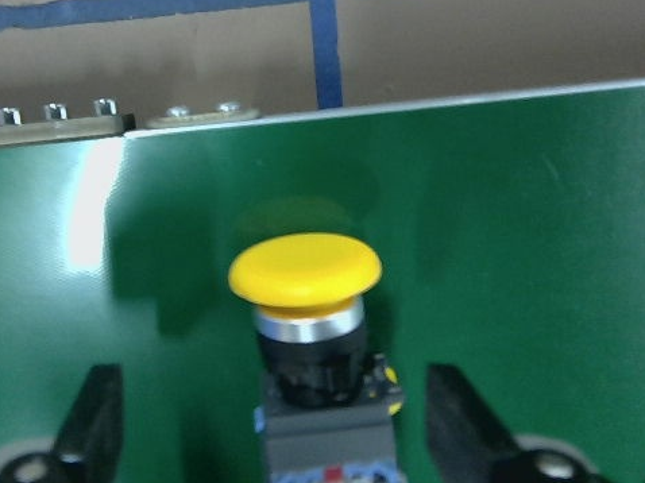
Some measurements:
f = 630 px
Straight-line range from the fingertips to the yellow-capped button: 3 centimeters.
